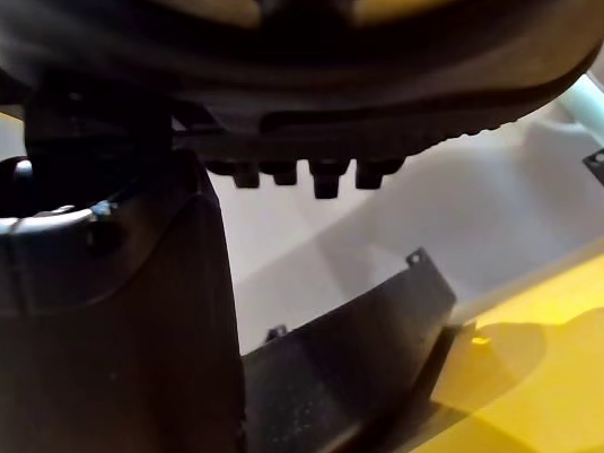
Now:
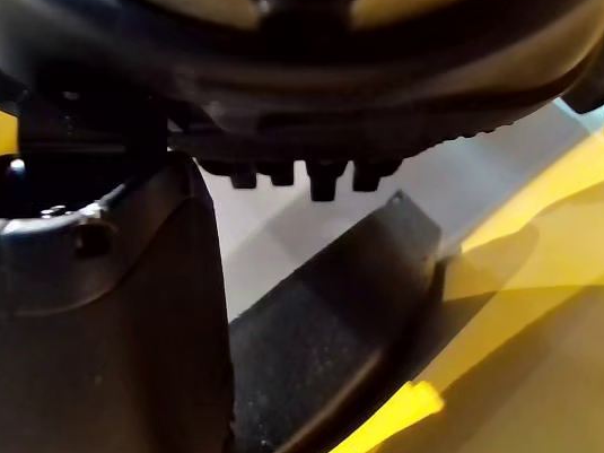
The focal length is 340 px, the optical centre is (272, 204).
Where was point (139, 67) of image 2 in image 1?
on the gripper
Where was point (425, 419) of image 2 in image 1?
out of view
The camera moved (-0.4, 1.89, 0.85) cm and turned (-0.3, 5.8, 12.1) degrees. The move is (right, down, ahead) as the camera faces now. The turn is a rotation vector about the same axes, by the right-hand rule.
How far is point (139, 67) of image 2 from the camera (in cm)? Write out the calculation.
In image 1: it moves with the camera, so can't triangulate
Depth by eye ≈ 5.3 cm
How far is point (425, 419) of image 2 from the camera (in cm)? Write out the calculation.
In image 1: out of view, so can't triangulate
Depth by eye ≈ 8.0 cm
